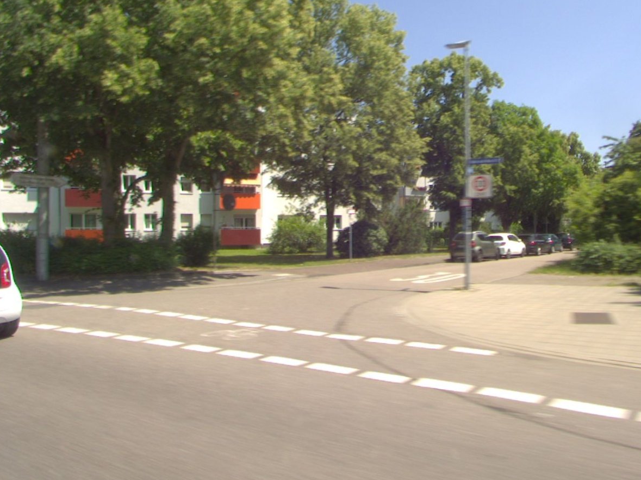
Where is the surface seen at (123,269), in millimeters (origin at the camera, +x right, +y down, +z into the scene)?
(-6284, 904, 18058)

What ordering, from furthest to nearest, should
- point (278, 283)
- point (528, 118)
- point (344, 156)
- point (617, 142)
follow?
point (528, 118), point (617, 142), point (344, 156), point (278, 283)

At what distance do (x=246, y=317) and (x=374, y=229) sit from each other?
20942 mm

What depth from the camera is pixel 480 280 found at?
59.0 ft

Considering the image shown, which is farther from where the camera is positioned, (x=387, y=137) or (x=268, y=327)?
(x=387, y=137)

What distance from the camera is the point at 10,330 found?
8.64 meters

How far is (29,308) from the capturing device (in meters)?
7.80

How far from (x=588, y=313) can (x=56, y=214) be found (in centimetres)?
3760

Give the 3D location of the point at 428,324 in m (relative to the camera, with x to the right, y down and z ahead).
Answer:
(1.86, 1.40, 9.05)

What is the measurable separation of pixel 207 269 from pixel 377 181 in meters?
12.0

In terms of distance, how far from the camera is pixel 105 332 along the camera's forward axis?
8.58 metres

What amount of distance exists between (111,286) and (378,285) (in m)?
7.76

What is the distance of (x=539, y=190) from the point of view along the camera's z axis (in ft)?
151

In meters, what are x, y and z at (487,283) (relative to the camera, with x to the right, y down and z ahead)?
(5.27, 1.33, 16.34)

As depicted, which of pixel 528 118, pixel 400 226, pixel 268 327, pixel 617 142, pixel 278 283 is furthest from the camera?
pixel 528 118

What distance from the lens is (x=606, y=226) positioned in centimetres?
1945

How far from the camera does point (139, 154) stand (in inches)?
853

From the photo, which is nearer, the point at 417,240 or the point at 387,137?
the point at 387,137

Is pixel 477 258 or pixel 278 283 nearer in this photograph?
pixel 278 283

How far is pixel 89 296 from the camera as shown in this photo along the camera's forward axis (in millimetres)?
14064

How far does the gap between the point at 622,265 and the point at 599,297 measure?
297 inches

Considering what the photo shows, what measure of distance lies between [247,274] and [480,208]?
24.8 m

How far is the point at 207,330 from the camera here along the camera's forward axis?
28.6 ft
